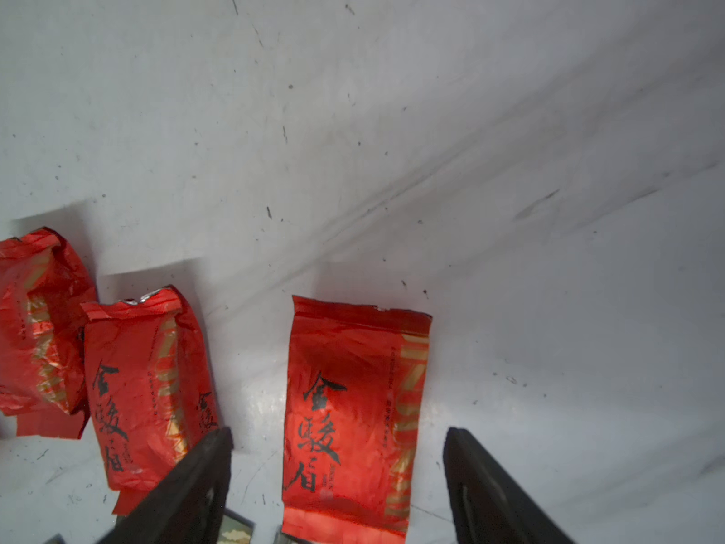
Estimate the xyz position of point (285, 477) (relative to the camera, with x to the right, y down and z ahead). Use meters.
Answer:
(-0.032, 0.077, 0.120)

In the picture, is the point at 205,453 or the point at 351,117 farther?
the point at 351,117

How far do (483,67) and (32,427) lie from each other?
0.875ft

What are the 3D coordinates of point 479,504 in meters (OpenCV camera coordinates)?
(0.029, 0.055, 0.079)

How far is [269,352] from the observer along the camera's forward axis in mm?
141

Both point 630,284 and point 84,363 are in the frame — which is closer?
point 630,284

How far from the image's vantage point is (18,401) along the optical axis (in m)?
0.142

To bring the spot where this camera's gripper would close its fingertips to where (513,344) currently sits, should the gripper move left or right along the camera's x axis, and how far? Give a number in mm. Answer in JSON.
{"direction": "right", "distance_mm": 66}

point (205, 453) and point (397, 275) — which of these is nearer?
point (205, 453)

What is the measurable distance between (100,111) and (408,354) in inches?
7.07

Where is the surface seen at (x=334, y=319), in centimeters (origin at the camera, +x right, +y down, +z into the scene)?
(-1.1, 1.7, 11.4)

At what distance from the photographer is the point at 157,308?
0.438ft

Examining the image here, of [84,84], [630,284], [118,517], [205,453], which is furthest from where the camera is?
[118,517]

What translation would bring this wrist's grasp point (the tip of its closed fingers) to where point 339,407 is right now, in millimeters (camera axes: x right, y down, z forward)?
(-2, -5, 16)

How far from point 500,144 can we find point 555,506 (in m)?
0.135

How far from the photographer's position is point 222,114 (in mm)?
132

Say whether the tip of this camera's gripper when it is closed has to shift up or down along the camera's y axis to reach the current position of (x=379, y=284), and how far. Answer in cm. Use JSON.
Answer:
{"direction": "up", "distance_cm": 4.6}

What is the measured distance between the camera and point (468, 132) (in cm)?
11.9

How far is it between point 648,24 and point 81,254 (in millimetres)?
256

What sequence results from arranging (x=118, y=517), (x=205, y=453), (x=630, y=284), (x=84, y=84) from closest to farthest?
(x=205, y=453) → (x=630, y=284) → (x=84, y=84) → (x=118, y=517)

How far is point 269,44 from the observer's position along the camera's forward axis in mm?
126

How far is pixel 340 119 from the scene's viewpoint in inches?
4.92

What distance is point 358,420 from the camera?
0.361ft

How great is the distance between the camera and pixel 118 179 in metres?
0.142

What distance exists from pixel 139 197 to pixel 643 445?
0.235 m

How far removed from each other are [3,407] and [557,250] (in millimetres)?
269

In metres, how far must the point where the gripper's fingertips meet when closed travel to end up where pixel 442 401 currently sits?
0.054
